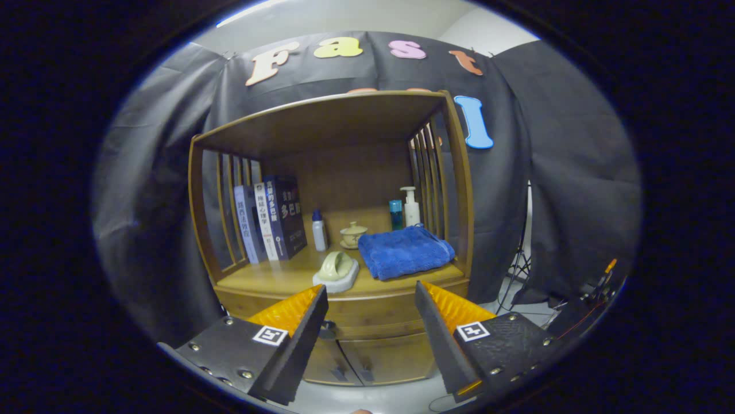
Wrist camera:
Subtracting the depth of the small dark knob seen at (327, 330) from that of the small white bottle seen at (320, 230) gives 28.1 cm.
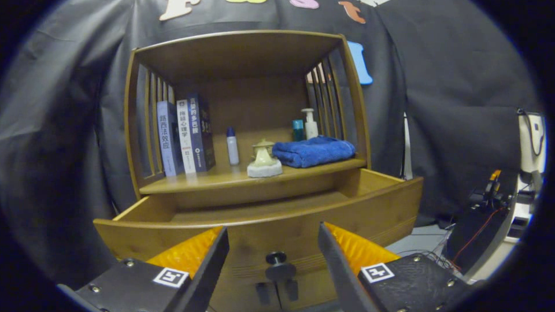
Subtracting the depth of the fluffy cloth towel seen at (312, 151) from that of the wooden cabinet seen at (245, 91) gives 27.6 cm.
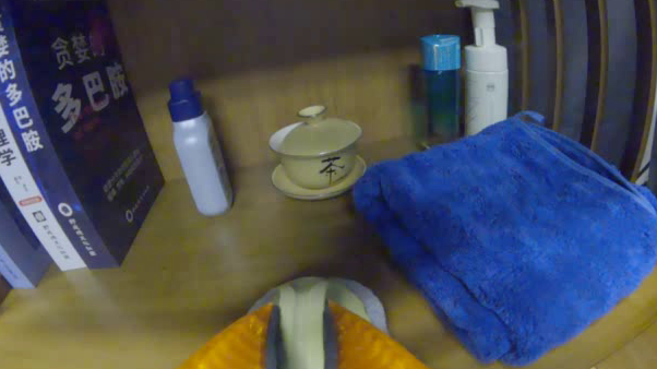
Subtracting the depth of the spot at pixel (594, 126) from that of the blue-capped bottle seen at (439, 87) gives 9.1 cm.
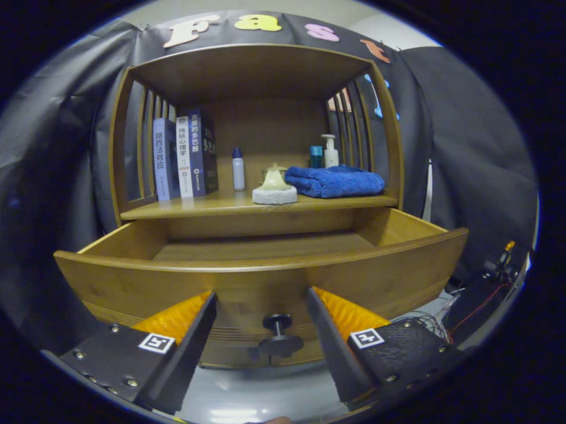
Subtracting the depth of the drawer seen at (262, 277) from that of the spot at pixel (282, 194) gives 16.5 cm.
